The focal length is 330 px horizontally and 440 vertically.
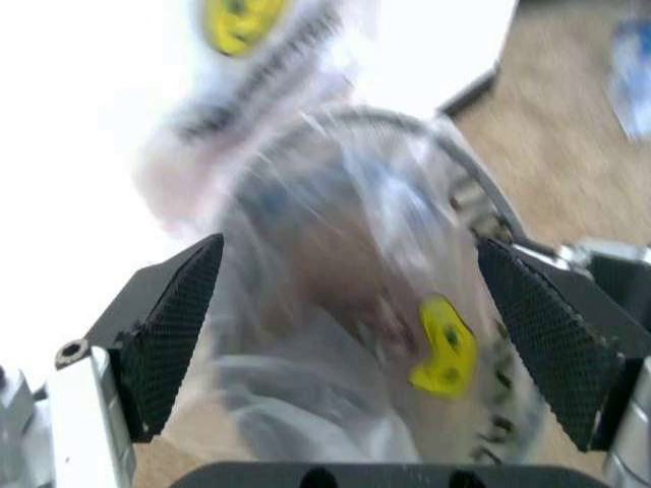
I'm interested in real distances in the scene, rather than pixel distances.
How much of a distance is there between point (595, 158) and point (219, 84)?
74.9 centimetres

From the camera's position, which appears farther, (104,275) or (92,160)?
(104,275)

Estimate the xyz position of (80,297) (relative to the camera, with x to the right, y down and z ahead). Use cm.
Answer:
(-31.4, 5.2, 42.2)

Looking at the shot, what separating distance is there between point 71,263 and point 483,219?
44.7 centimetres

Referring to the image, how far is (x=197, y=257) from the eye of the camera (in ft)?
0.355

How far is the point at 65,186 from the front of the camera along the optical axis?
33.7cm

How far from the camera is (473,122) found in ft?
2.436

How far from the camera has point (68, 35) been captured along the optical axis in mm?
238

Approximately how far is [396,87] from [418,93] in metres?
0.072

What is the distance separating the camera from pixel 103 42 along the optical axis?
0.804ft

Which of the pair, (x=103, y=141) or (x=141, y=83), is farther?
(x=103, y=141)

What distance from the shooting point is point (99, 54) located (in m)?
0.248

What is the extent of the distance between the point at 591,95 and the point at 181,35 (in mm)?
880

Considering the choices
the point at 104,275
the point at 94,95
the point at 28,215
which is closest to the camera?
the point at 94,95

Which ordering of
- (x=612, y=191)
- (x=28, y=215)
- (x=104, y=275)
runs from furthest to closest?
(x=612, y=191), (x=104, y=275), (x=28, y=215)

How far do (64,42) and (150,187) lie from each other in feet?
0.354

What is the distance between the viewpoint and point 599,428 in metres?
0.077

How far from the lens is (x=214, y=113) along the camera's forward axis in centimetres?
31.7

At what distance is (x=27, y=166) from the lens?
309mm

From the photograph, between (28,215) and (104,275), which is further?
(104,275)

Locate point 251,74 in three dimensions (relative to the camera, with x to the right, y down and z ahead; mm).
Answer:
(-72, -127, 331)

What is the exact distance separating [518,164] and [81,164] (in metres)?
0.741

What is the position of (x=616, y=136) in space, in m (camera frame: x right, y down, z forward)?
(0.616, -0.168, 0.687)
